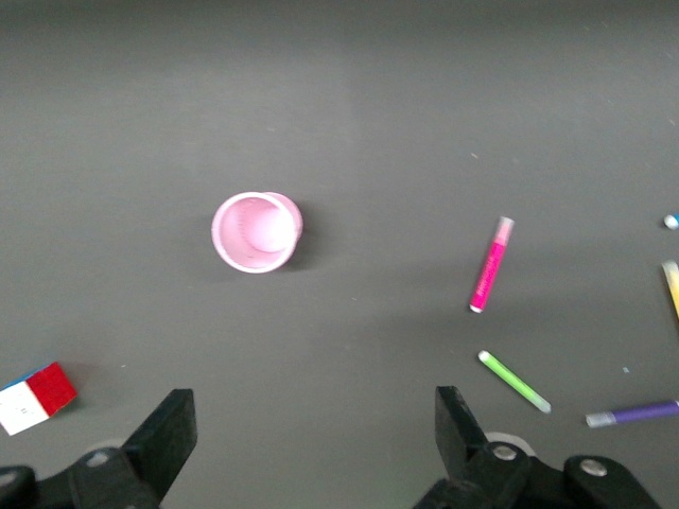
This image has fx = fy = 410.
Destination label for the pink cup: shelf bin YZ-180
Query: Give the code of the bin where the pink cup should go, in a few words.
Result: YZ-180
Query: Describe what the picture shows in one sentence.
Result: Two black gripper fingers reach over a grey surface holding a pink cup, a multicoloured cube and several scattered markers.
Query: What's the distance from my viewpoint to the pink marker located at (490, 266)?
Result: 55.1 centimeters
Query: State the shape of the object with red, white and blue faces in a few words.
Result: A cube
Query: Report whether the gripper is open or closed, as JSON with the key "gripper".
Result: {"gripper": "open"}
